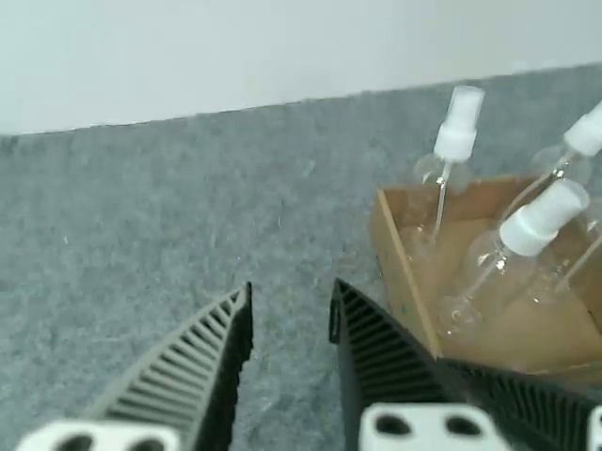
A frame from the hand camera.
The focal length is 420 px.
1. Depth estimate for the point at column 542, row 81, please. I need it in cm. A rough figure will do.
45 cm
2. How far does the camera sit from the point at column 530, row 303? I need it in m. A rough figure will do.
0.30 m
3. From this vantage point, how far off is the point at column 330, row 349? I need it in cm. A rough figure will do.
28 cm
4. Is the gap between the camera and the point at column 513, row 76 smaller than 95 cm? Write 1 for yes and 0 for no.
1
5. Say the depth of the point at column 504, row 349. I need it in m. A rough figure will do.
0.28 m
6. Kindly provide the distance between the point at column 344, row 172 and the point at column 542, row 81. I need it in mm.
251 mm
